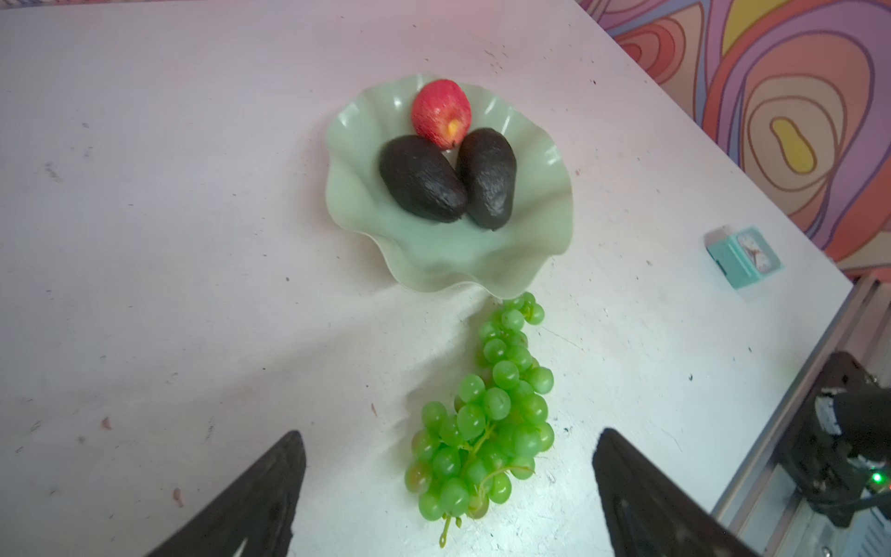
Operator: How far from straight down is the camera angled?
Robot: About 29°.
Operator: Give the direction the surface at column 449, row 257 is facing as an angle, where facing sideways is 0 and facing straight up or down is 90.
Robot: About 90°.
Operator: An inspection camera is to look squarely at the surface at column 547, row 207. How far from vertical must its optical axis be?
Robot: About 53°.
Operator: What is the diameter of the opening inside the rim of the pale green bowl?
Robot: About 0.21 metres.
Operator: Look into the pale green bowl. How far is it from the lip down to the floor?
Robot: About 0.06 metres.
